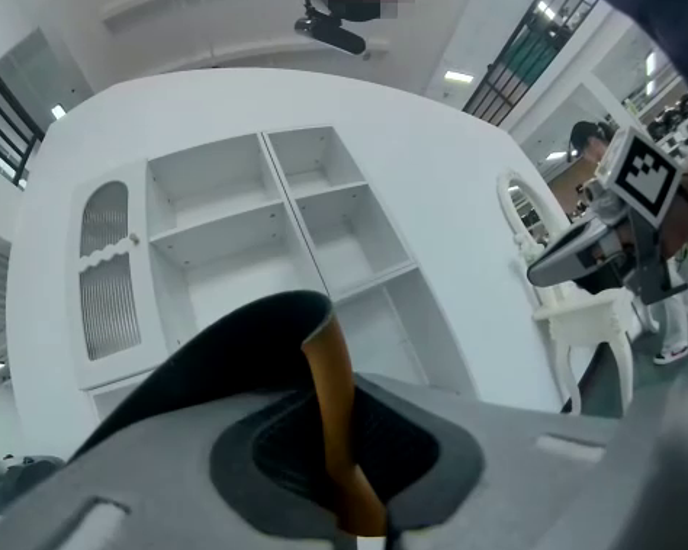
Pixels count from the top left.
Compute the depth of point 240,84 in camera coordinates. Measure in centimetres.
That's 98.9 cm.
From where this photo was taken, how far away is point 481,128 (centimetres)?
That's 144.1 cm.
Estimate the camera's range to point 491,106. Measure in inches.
Depth: 116.9 in.
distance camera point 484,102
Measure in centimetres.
305.6 cm from the camera.
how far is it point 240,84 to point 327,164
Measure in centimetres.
86.6 cm or so.
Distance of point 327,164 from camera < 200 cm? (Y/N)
Y
